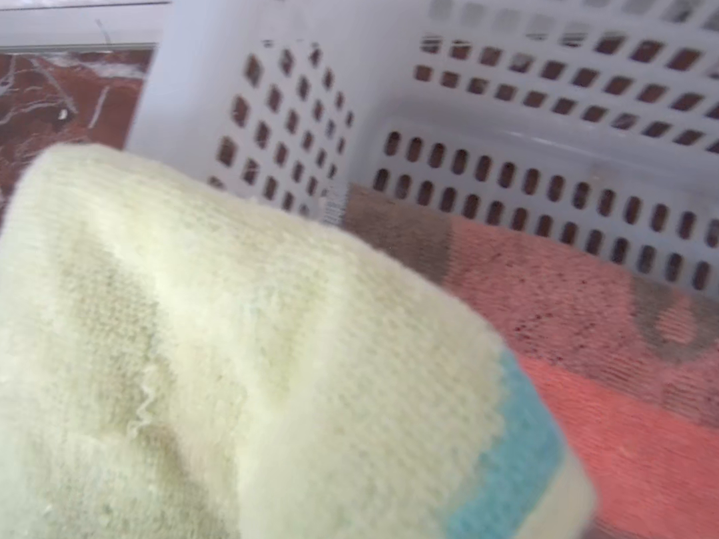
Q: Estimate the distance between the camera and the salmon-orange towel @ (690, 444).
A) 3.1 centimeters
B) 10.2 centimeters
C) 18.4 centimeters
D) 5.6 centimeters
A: C) 18.4 centimeters
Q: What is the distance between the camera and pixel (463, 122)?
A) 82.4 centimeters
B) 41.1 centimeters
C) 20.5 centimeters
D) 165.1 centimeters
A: C) 20.5 centimeters
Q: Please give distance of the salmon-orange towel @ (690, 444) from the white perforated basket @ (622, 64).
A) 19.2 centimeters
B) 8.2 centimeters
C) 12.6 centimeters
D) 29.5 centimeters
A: C) 12.6 centimeters
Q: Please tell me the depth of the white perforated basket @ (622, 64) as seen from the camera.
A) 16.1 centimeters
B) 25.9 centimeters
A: A) 16.1 centimeters
